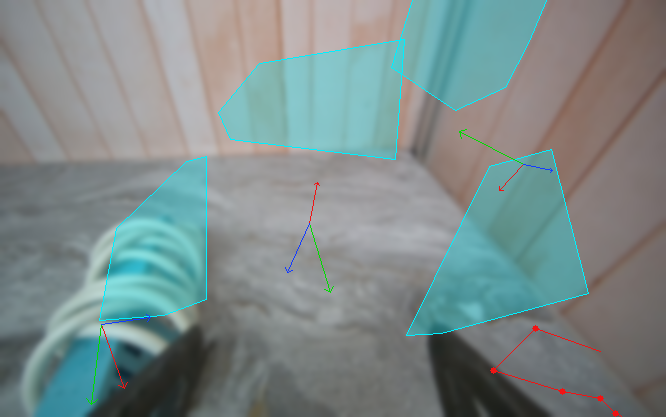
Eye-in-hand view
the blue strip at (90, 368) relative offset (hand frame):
12 centimeters left, then 3 centimeters down, then 1 centimeter forward
